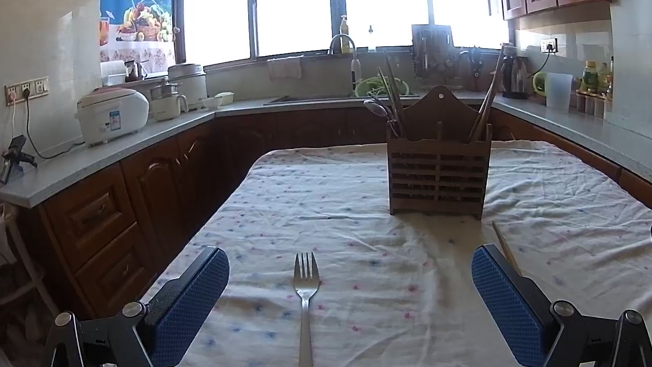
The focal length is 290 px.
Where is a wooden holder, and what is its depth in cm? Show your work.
Position in the image: (440, 175)
Opposite edges: (435, 213), (441, 86)
Apparent size = sqrt((441 - 435)^2 + (213 - 86)^2) = 127 px
Physical size: about 19.1 cm
Distance from the camera = focal length * physical size / apparent size = 290 * 19.1 / 127 = 43.6 cm
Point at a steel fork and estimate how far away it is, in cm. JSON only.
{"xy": [305, 276], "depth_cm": 30.6}
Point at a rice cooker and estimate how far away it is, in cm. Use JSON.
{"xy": [106, 115], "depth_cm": 89.2}
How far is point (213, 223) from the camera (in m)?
0.42
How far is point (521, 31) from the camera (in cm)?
174.3
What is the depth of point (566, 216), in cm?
36.2
